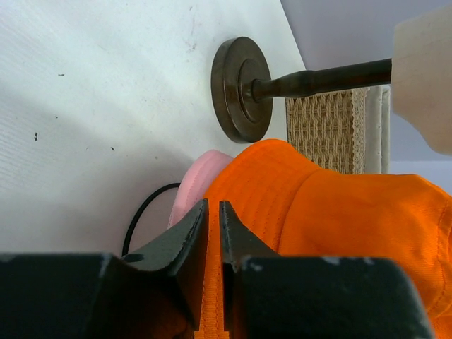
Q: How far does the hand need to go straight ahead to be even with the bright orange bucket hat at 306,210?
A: 0.009 m
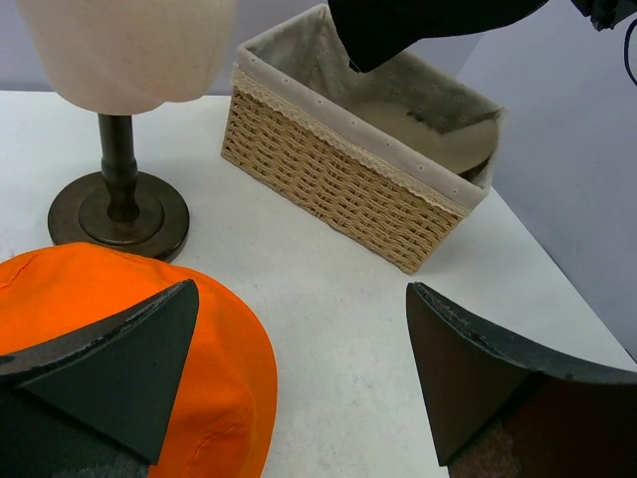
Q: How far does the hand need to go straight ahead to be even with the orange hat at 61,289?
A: 0.012 m
